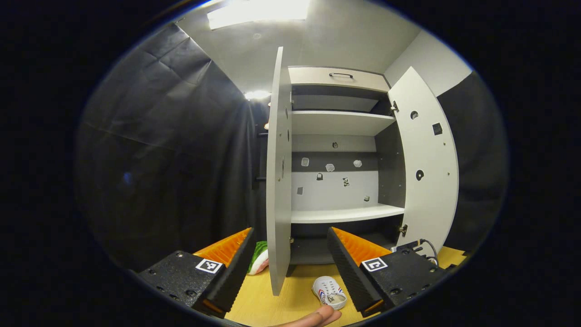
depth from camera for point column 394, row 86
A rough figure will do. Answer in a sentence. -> I'd estimate 423 mm.
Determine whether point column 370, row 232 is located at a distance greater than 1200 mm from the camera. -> no
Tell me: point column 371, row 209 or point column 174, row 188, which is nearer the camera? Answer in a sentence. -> The nearer one is point column 174, row 188.
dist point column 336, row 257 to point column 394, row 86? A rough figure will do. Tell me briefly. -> About 727 mm.
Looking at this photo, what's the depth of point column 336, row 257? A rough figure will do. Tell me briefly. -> Close to 105 mm.
